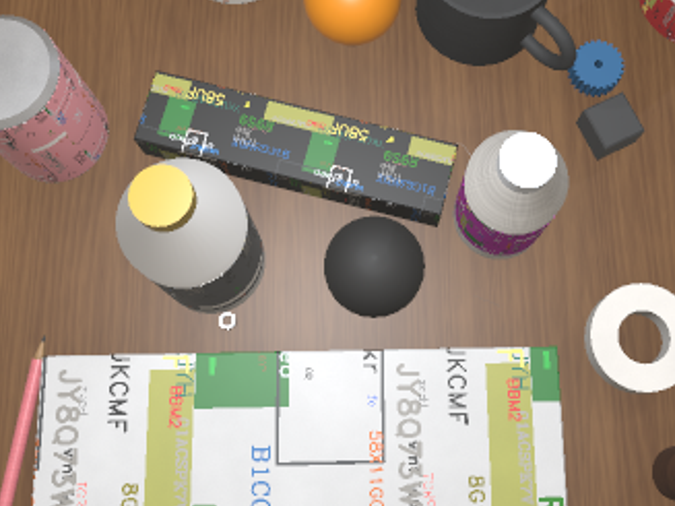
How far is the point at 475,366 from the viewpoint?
61.0 centimetres

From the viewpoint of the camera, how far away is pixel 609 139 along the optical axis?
2.151ft

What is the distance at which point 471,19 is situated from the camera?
2.048 ft

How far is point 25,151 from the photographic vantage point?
2.024ft

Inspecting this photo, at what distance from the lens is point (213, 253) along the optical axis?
545 mm

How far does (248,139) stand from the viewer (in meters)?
0.655

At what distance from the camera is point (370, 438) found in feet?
1.983

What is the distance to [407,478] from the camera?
60.0cm
